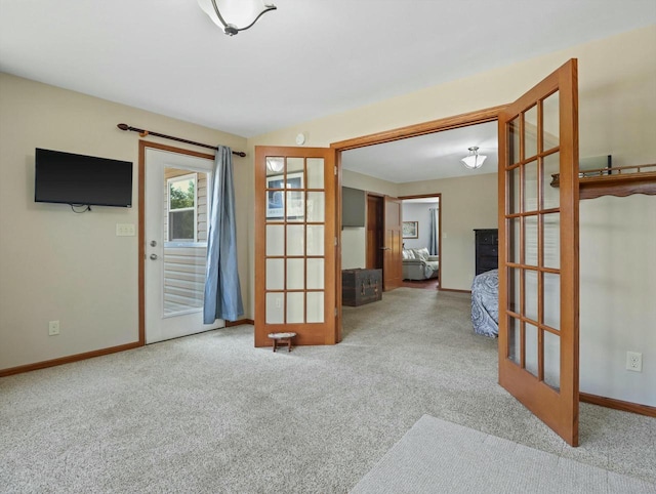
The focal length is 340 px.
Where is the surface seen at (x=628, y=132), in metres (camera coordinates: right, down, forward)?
(1.85, -0.70, 2.08)

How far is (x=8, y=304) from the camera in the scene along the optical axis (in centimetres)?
270

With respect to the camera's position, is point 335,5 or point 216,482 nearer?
point 216,482

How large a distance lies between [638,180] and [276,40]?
2339 millimetres

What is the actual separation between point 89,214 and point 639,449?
167 inches

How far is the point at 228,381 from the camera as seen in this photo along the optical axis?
2.55m

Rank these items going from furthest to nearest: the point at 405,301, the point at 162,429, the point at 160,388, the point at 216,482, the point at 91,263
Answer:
the point at 405,301, the point at 91,263, the point at 160,388, the point at 162,429, the point at 216,482

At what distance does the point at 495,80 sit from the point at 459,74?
273 mm

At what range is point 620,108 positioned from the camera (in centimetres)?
210

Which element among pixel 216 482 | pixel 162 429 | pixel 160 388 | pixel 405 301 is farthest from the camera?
pixel 405 301

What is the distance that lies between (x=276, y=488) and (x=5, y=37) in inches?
124

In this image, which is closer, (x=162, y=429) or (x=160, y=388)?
(x=162, y=429)

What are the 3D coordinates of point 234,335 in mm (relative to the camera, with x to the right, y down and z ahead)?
(-1069, 1011, 3852)

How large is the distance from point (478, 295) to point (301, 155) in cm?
258

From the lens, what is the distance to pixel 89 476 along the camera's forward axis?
4.99 ft

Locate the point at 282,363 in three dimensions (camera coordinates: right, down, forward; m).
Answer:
(-0.40, 1.02, 2.96)

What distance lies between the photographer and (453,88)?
9.16ft

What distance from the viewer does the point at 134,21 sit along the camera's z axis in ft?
6.70

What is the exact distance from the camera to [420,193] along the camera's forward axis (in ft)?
25.0

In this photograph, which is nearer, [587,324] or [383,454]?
[383,454]

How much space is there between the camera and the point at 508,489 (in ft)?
4.70

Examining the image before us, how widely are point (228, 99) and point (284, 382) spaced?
2.58 m

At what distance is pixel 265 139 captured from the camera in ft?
13.9
